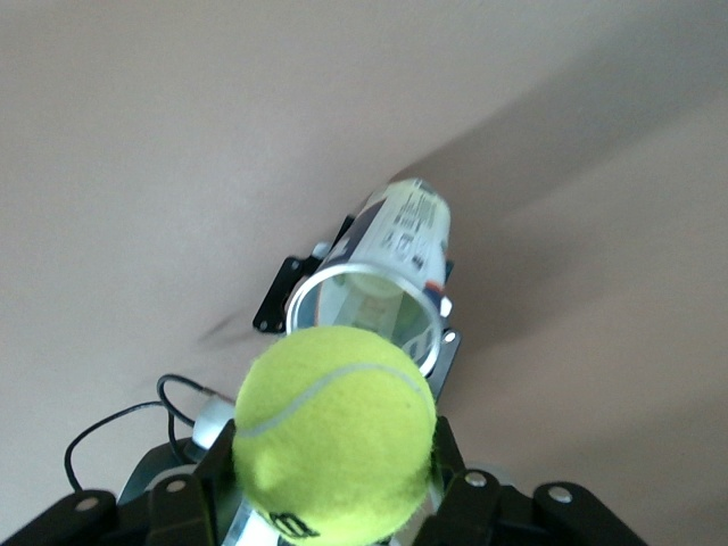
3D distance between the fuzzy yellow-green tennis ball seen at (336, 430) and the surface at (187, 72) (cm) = 36.7
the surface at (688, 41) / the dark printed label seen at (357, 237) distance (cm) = 28.0
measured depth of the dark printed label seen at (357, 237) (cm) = 23.9
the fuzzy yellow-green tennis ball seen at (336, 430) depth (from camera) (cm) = 10.5
